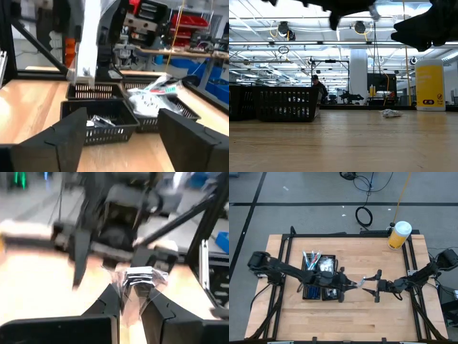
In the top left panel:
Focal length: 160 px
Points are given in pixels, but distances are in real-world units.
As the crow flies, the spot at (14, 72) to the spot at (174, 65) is 167.7 in.
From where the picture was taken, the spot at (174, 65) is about 168.7 in away.
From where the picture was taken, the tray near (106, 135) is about 11.9 in away.
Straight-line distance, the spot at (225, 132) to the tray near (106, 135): 12.6 in.
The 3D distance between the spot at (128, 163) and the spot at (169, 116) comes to 9.0 in.
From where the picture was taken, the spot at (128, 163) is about 11.1 in away.
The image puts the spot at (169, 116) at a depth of 3.5 in.
